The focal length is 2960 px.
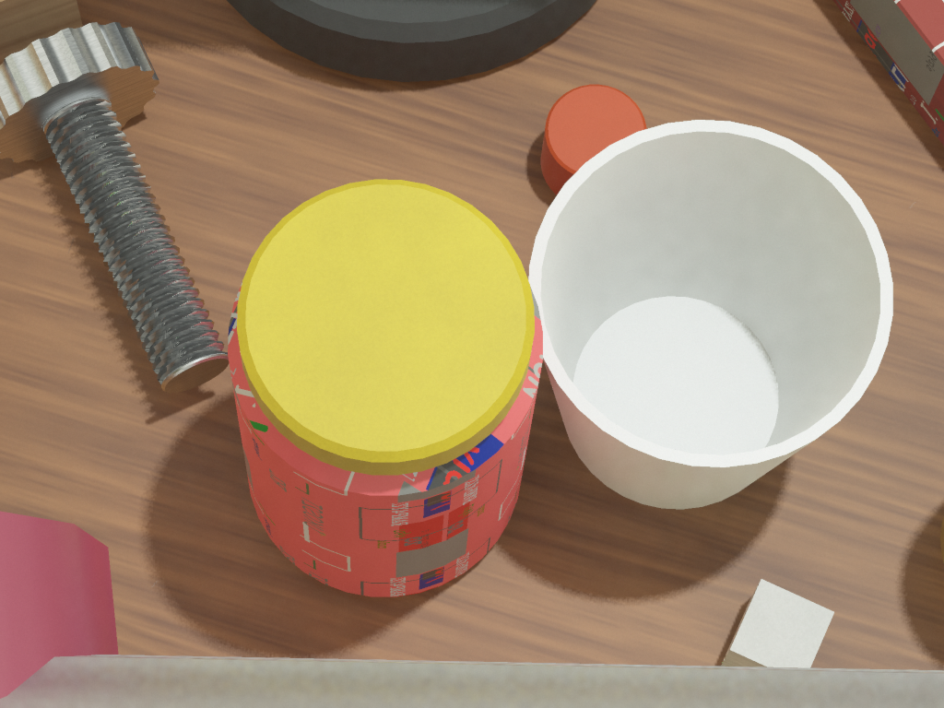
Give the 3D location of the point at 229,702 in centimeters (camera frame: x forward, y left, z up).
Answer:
(55.6, 4.6, -6.5)

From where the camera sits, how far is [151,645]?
0.769 metres

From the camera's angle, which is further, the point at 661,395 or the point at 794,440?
the point at 661,395

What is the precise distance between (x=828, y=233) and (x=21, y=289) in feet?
0.721

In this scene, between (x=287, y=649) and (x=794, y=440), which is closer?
(x=794, y=440)

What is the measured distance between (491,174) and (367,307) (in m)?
0.158

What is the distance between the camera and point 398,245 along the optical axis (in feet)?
2.180

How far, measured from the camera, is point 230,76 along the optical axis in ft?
2.679

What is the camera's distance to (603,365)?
791mm

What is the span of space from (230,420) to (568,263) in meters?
0.109

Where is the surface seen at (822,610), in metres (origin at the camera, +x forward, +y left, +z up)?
(0.756, -0.090, -0.066)

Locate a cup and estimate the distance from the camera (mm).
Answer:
(706,308), 796 mm

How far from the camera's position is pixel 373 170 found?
810 mm

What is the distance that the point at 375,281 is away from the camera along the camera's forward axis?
662 mm

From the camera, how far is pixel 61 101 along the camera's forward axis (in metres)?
0.774

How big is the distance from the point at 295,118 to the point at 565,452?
12.0 centimetres

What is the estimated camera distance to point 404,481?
667 millimetres

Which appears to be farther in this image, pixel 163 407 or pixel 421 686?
pixel 163 407

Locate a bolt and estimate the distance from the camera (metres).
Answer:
(82,127), 0.776 metres
